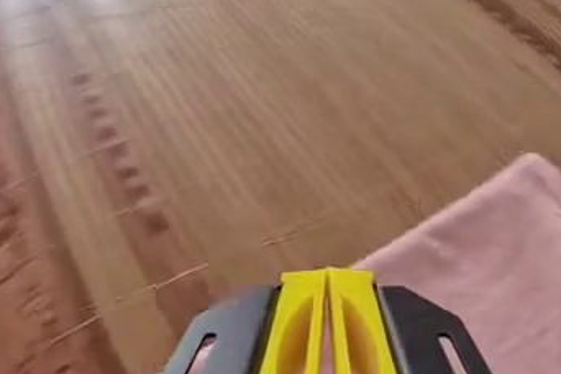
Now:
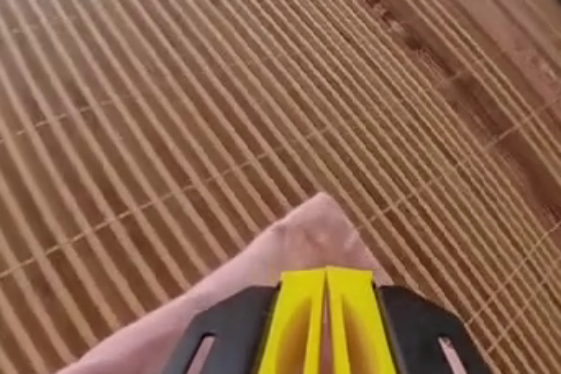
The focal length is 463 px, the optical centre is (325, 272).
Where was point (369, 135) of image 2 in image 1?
[549, 117]
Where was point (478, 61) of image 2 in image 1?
out of view
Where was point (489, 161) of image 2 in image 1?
out of view
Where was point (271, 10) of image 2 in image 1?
[476, 50]
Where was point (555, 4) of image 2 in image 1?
out of view
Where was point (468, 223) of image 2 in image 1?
out of view
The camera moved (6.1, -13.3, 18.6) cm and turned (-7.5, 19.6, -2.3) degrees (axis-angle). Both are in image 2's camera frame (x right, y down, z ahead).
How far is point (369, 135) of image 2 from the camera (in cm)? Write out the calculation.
Match in image 1: (549, 117)
Lens distortion: too large to triangulate
Depth by eye ≈ 30.3 cm
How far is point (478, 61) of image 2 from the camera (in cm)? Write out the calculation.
Match in image 1: out of view, so can't triangulate
Depth by eye ≈ 39.8 cm
